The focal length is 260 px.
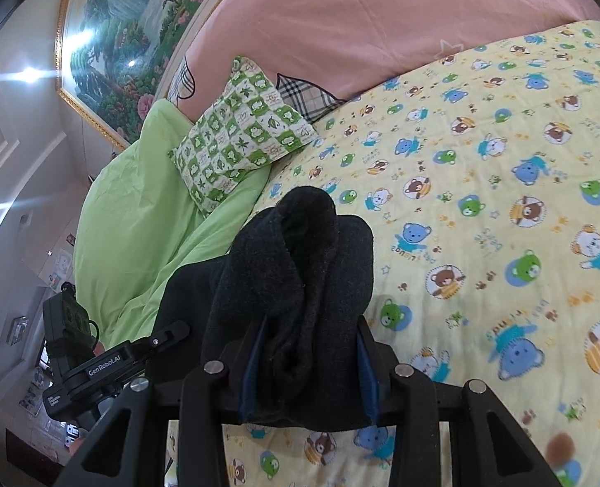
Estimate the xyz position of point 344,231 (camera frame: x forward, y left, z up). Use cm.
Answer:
(13.1, -2.3, 0.7)

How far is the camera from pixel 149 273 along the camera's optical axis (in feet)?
2.002

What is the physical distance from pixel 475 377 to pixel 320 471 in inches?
5.16

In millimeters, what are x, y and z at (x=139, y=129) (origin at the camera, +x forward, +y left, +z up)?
(1061, 857, 618)

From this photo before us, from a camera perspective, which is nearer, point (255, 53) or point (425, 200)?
point (425, 200)

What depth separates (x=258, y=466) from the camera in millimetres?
164

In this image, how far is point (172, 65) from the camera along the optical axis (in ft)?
2.268

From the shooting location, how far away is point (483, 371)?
105 millimetres

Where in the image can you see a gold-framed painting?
(116, 57)

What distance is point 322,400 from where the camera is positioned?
0.303 feet

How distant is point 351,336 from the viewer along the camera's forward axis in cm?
10.1

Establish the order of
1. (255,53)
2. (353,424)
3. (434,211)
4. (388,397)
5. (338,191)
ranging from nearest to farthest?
(388,397) → (353,424) → (434,211) → (338,191) → (255,53)

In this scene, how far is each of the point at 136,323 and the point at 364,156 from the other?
24.77 inches

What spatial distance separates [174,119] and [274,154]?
35.7 centimetres

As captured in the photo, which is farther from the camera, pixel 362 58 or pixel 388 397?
pixel 362 58

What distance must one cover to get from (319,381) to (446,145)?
0.868ft

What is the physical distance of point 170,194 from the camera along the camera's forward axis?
2.025 feet

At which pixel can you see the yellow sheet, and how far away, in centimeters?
(517, 188), 14.7 centimeters

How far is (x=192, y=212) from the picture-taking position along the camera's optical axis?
635 millimetres
